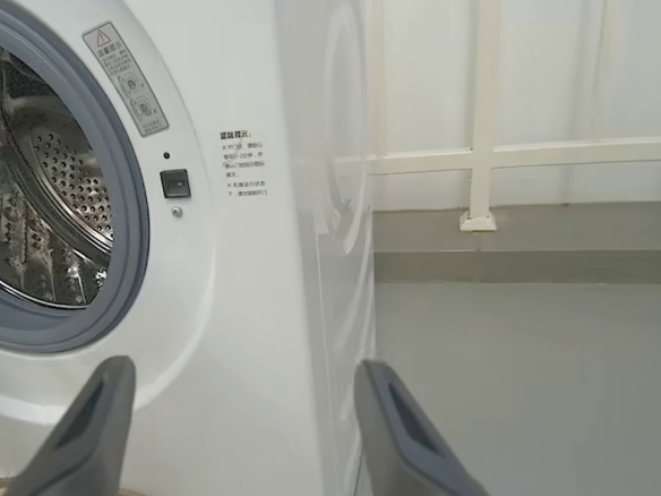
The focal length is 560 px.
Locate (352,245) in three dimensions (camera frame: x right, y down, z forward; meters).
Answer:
(0.020, -0.003, 0.609)

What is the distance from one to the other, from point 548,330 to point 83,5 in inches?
34.80

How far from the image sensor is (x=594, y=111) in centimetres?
115.0

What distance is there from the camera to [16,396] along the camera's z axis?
539mm

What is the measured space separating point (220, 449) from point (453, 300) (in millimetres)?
709

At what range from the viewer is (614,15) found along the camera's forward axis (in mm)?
1082

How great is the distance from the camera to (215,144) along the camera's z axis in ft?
1.22

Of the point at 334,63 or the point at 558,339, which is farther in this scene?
the point at 558,339

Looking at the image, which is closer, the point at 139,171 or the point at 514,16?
the point at 139,171

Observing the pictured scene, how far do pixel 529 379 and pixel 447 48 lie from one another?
0.62 m

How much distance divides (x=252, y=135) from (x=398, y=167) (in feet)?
2.79

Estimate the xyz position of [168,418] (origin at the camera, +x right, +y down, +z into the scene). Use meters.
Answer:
(-0.147, 0.155, 0.491)

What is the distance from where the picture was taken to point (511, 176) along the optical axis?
131.6 cm

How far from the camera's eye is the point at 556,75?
1.14m

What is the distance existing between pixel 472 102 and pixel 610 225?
36.4 cm

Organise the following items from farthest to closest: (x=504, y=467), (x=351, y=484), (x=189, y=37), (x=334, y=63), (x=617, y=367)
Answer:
(x=617, y=367)
(x=504, y=467)
(x=351, y=484)
(x=334, y=63)
(x=189, y=37)

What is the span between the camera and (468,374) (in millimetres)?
912

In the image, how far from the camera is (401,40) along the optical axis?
1141 millimetres

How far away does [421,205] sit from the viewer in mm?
1289

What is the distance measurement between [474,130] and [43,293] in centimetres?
85.8

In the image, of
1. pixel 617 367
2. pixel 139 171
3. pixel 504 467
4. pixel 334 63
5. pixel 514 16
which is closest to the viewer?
pixel 139 171

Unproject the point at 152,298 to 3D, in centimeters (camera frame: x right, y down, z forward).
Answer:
(-15.0, 4.2, 45.8)

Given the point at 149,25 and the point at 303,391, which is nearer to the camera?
the point at 149,25
